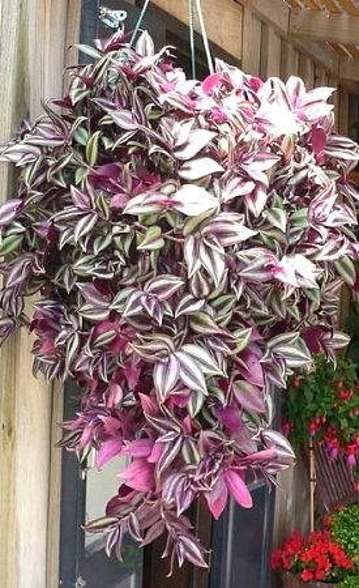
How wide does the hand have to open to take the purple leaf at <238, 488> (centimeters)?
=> 2.1 cm.
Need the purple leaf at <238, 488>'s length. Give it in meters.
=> 0.055 m.
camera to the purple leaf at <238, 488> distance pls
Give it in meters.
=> 1.688 m.
